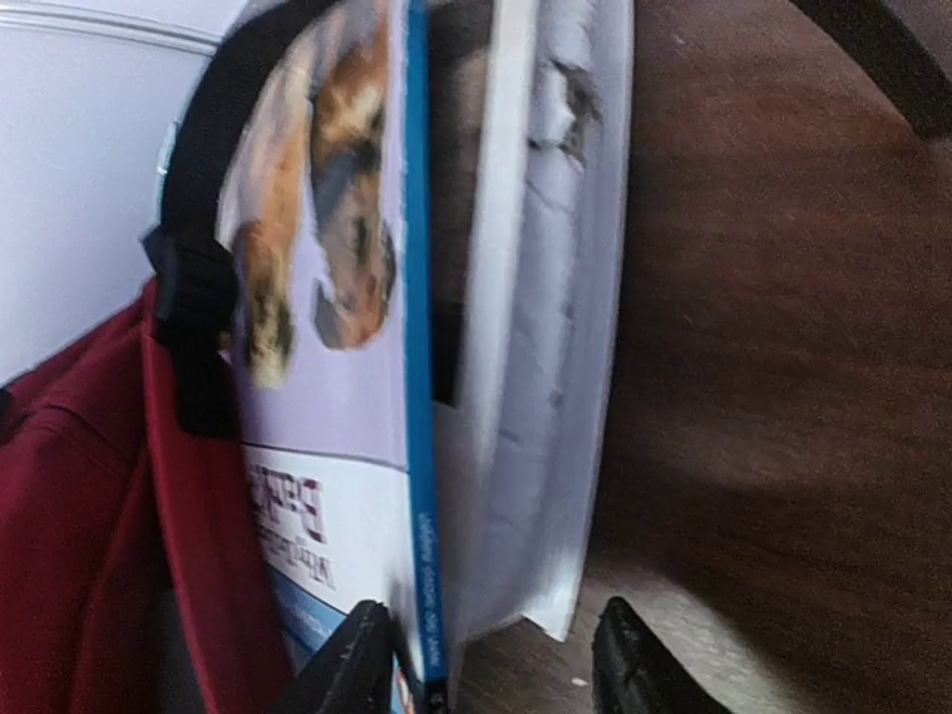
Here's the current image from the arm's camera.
Query: Which side should I shove the black bag strap at pixel (194, 283) from, left or right, so it slides out of the frame across the closer side edge?
Result: right
Query: Would a gripper starting at the right edge of the image have less or more risk of hitting the black bag strap at pixel (194, 283) than one at the left edge?
Result: less
Query: Turn the picture a quarter turn clockwise: would the dog-cover book at pixel (335, 372) be above or below the white booklet at pixel (551, 342)?
Result: above
Query: Once the picture is given a quarter turn to the left, is the white booklet at pixel (551, 342) positioned lower or higher than the dog-cover book at pixel (335, 372)?
Result: higher
